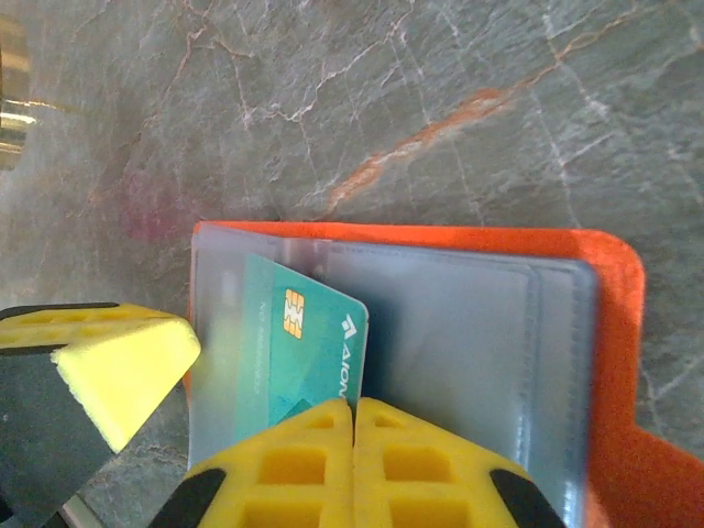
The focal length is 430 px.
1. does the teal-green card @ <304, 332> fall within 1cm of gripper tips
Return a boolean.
False
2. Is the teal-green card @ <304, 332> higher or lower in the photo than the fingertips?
Higher
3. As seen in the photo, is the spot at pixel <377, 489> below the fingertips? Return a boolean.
True
